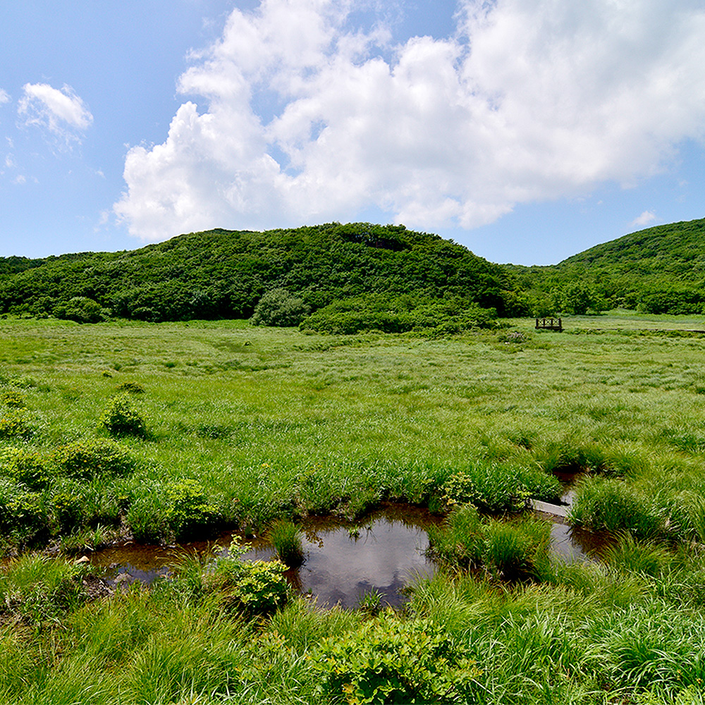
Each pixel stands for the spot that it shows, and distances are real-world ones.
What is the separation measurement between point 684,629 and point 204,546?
6.25m

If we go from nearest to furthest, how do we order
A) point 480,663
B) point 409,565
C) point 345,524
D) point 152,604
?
point 480,663
point 152,604
point 409,565
point 345,524

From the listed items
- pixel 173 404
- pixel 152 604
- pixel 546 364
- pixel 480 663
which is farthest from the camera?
pixel 546 364

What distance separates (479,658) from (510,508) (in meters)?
4.31

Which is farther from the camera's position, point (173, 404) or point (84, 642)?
point (173, 404)

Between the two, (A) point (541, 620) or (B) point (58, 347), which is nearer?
(A) point (541, 620)

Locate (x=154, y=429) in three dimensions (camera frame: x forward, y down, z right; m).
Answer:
(11.06, 2.15, -5.51)

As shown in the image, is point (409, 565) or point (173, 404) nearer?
point (409, 565)

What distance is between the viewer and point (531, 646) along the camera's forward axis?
3902 mm

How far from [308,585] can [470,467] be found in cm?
434

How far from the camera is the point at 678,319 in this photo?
72.2m

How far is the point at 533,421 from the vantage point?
12812 mm

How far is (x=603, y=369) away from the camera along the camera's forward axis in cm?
2647

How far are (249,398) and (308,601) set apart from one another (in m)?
11.9

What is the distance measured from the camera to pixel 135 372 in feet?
76.0

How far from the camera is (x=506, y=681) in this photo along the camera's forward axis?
353 centimetres

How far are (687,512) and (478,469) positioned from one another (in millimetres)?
3425

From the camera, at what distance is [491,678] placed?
3.50 meters

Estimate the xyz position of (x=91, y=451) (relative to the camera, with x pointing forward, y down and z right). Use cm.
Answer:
(792, 197, -521)

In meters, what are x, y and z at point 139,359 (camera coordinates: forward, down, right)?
(28.80, 0.49, -15.41)

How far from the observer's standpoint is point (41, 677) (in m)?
3.48

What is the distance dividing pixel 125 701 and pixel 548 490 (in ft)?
25.4

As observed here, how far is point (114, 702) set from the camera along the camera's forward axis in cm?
323
